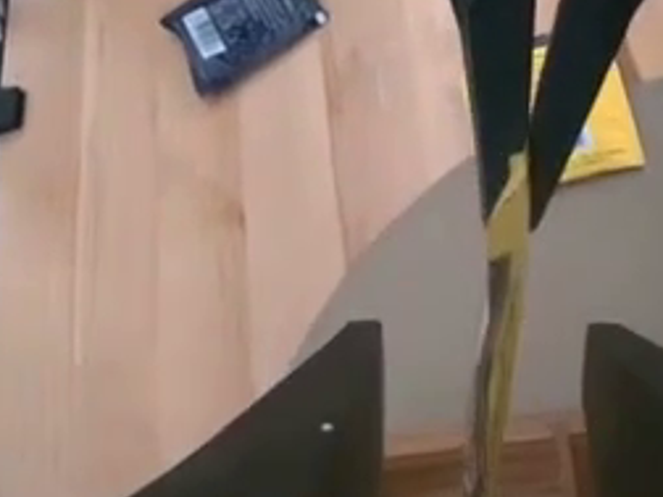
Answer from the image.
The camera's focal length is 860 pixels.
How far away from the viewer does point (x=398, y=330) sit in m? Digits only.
0.34
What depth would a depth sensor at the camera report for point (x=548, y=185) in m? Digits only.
0.14
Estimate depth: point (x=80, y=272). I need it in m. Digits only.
0.43
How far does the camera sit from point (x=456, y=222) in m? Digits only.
0.35
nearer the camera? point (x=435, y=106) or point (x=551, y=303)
point (x=551, y=303)
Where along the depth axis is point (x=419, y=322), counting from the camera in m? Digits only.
0.34
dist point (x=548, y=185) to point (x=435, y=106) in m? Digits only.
0.24
